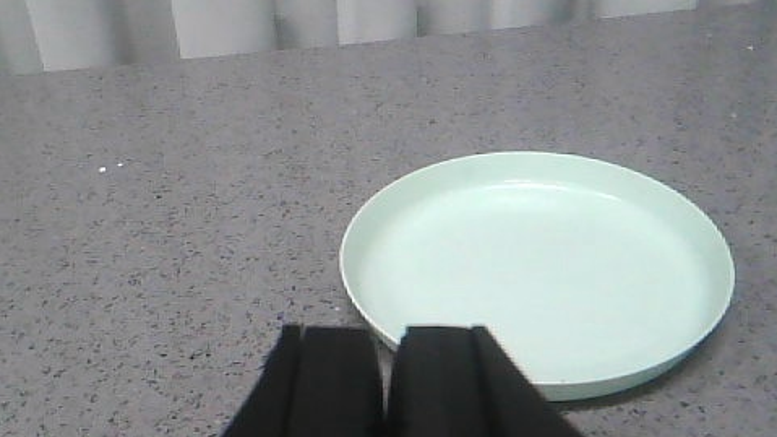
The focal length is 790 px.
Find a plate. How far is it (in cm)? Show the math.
Location: (594, 272)
Endpoints: (358, 210), (716, 323)
Span in pixels = √((716 - 358)² + (323 - 210)²) = 375 px
True span ≈ 18.3 cm
Distance from the camera = focal length × true span / span in pixels = 790 × 18.3 / 375 = 38.6 cm
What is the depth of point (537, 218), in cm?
44.1
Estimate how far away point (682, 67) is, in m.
0.63
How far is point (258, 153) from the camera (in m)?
0.53
